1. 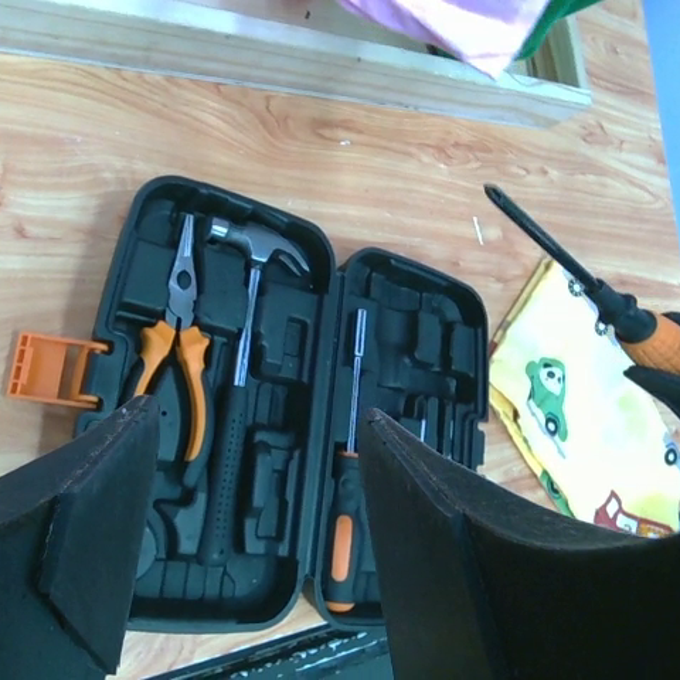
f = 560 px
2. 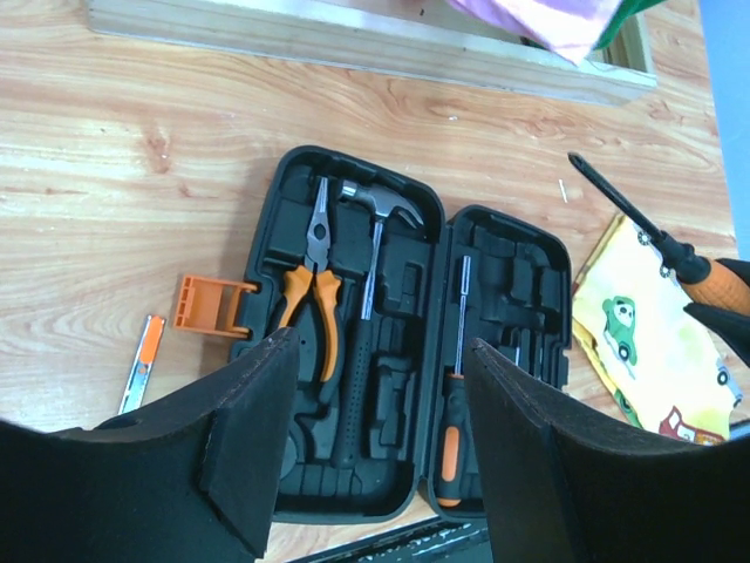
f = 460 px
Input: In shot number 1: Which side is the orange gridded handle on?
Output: right
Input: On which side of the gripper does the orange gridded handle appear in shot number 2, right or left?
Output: right
